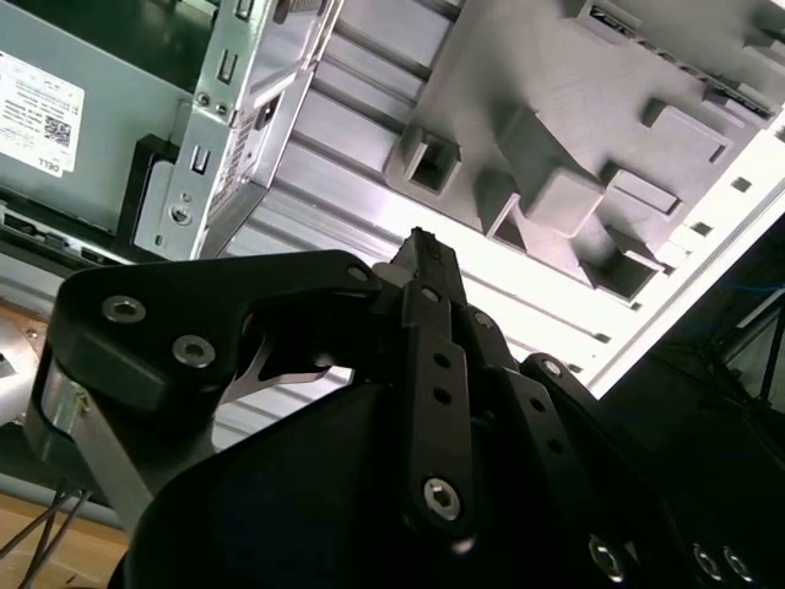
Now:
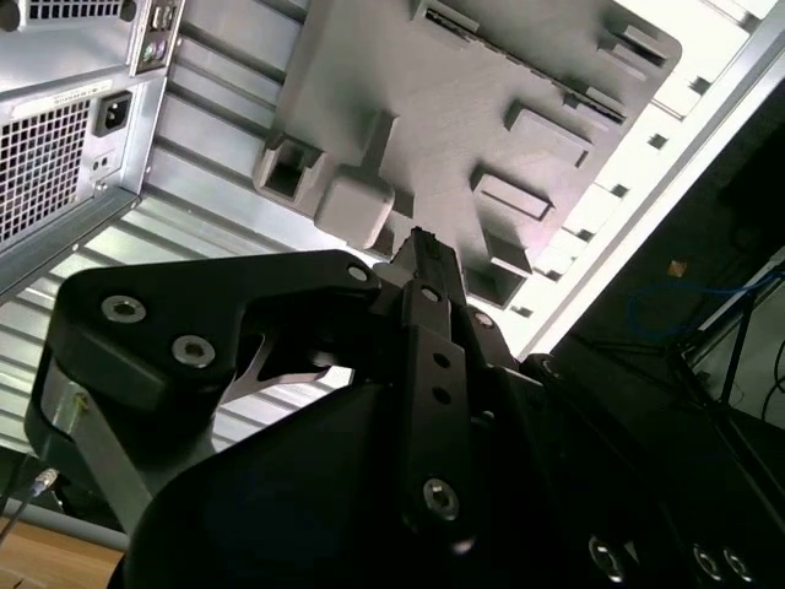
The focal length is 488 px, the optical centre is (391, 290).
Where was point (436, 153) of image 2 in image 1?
[571, 149]
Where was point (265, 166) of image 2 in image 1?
[415, 160]
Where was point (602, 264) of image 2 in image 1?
[716, 258]
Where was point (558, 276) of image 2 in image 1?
[671, 270]
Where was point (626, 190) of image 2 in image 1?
[749, 185]
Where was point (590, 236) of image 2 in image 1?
[708, 230]
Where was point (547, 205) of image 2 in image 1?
[676, 200]
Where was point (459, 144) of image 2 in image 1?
[595, 139]
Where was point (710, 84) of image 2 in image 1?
out of view
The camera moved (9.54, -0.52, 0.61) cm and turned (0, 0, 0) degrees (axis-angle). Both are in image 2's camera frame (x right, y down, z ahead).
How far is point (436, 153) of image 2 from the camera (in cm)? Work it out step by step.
In image 1: (571, 149)
Lens distortion: small
Without the rotation = (571, 149) rotated by (0, 0, 0) degrees = (571, 149)
Parallax in x = 571 - 436 = 135 px
Pixels from centre = 571 - 391 = 180 px
Depth = (focal length * move right - pixels from centre * move ahead) / parallax = (488 * 9.54 - 180 * 0.61) / 135 = (4655.52 - 109.8) / 135 = 4545.72 / 135 = 33.7 cm
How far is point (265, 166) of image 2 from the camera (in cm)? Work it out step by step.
In image 1: (415, 160)
Lens distortion: small
Without the rotation = (415, 160) rotated by (0, 0, 0) degrees = (415, 160)
Parallax in x = 415 - 265 = 150 px
Pixels from centre = 415 - 391 = 24 px
Depth = (focal length * move right - pixels from centre * move ahead) / parallax = (488 * 9.54 - 24 * 0.61) / 150 = (4655.52 - 14.64) / 150 = 4640.88 / 150 = 30.9 cm
